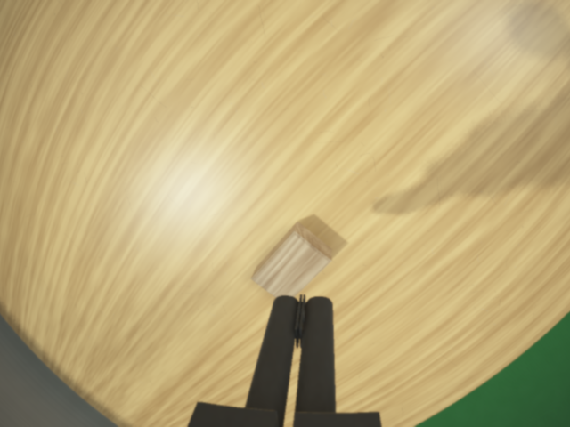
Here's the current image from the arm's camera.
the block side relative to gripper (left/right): Left
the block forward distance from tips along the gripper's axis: 6.5 cm
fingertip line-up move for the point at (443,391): Right by 13.6 cm and down by 17.8 cm
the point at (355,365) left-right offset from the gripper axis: Right by 3.8 cm
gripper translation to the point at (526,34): Right by 15.9 cm, up by 15.9 cm and forward by 8.0 cm
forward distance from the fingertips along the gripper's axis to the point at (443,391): 8.8 cm
